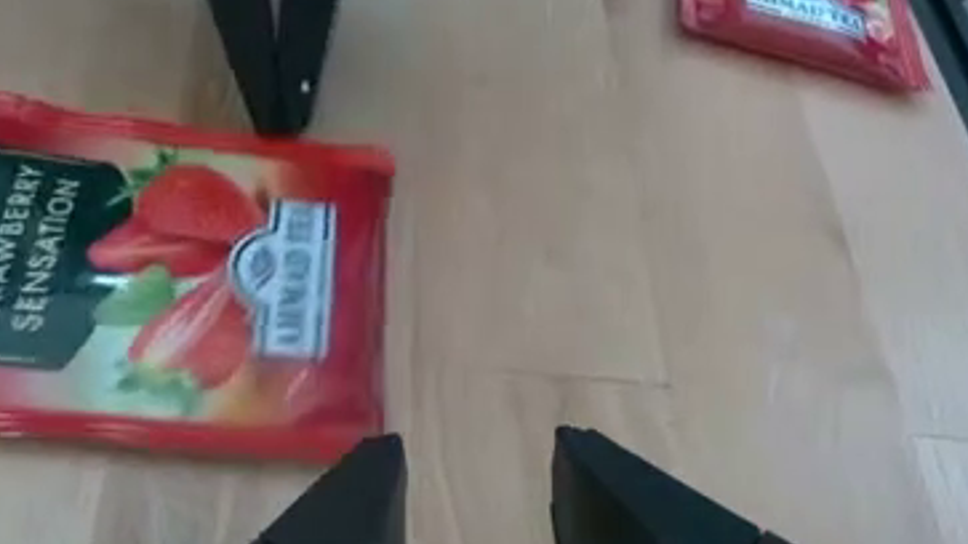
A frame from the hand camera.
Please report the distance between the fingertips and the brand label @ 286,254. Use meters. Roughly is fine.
0.06 meters.
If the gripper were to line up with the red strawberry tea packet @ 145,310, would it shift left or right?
Left.
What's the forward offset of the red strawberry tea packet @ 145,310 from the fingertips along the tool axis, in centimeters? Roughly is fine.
4 centimeters.
